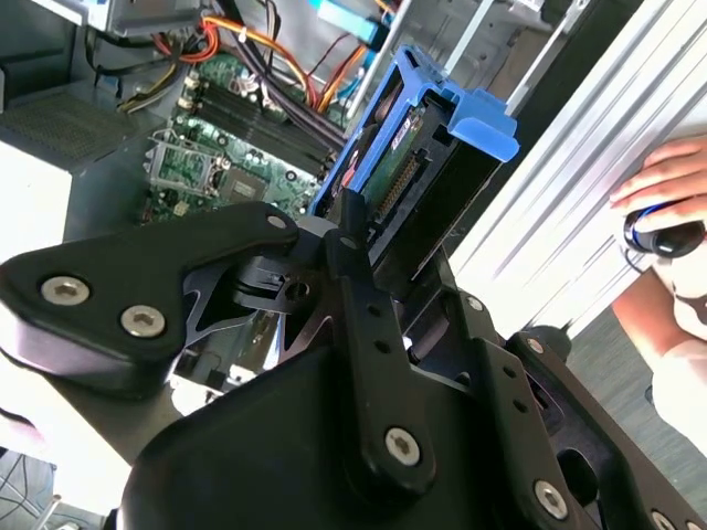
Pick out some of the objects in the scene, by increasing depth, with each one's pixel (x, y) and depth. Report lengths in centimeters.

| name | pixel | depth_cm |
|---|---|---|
| green circuit board | [398, 165] | 13.5 |
| green circuit board | [210, 168] | 43.7 |

